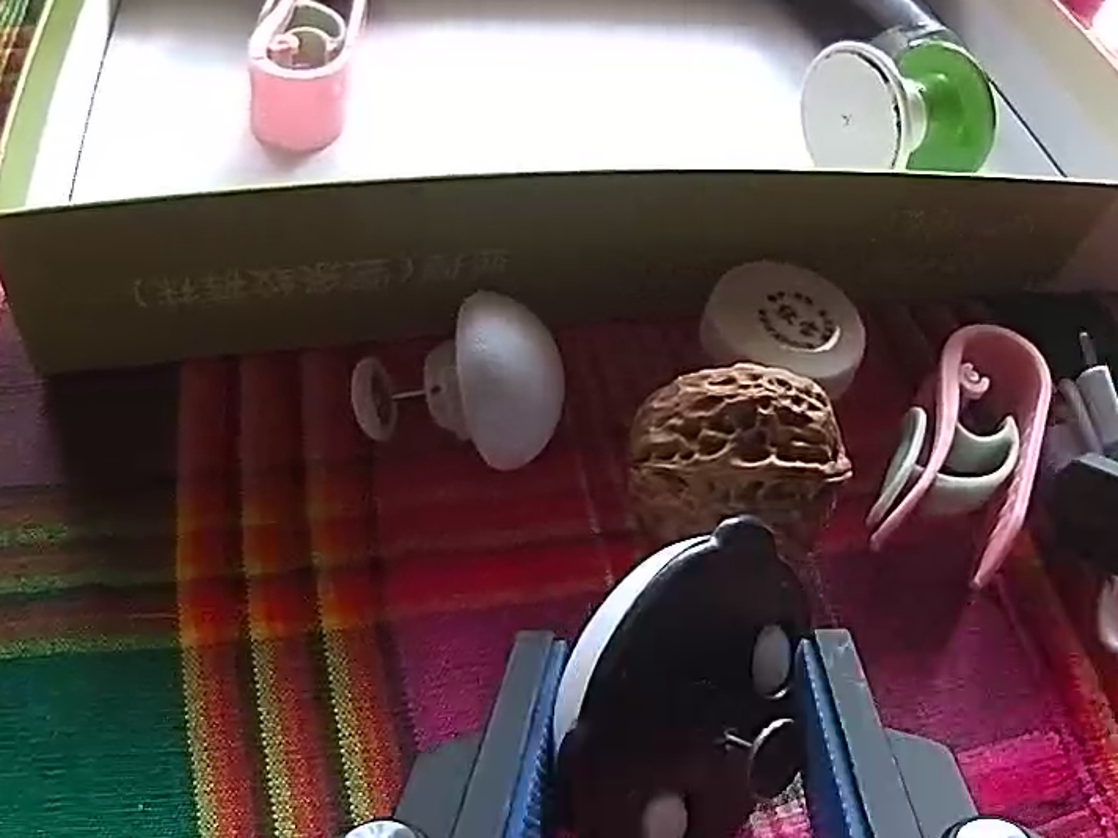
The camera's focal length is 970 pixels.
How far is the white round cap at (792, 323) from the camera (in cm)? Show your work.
Real span: about 2.7 cm
Edges: (707, 300), (866, 344)
Apparent span = sqrt((866 - 707)^2 + (344 - 300)^2) = 165 px
Depth = focal length * real span / apparent span = 970 * 2.7 / 165 = 15.9 cm
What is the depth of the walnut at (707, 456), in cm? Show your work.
Real span: about 3.1 cm
Edges: (626, 446), (851, 474)
Apparent span = sqrt((851 - 626)^2 + (474 - 446)^2) = 227 px
Depth = focal length * real span / apparent span = 970 * 3.1 / 227 = 13.2 cm
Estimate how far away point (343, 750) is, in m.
0.12
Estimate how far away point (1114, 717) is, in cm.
14.5
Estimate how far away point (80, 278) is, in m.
0.12
